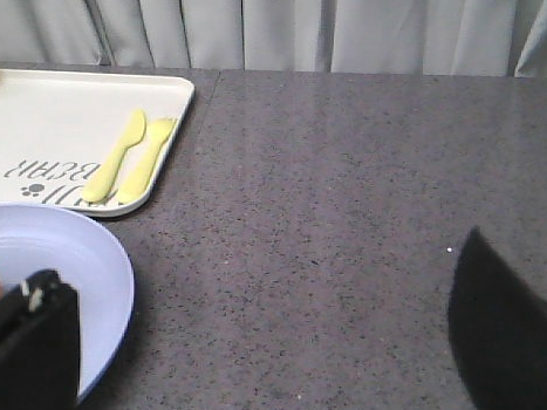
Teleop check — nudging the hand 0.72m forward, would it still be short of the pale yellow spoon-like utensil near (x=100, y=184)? no
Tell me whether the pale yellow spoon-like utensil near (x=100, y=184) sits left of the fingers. yes
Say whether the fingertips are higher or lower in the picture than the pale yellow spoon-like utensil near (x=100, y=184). lower
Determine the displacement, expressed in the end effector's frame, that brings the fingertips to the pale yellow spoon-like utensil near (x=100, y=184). 0.138m to the left, 0.141m down and 0.373m forward
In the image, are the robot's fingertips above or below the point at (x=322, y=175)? below
